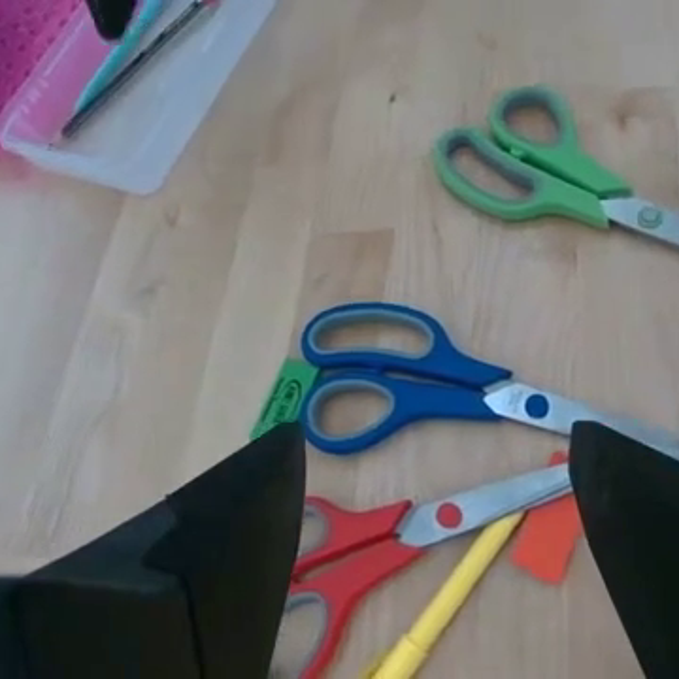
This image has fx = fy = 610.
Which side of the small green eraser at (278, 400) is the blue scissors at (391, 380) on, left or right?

right

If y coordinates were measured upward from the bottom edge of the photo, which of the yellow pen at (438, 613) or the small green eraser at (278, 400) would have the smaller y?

the yellow pen

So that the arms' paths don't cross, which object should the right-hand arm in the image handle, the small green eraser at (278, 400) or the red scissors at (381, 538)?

the red scissors

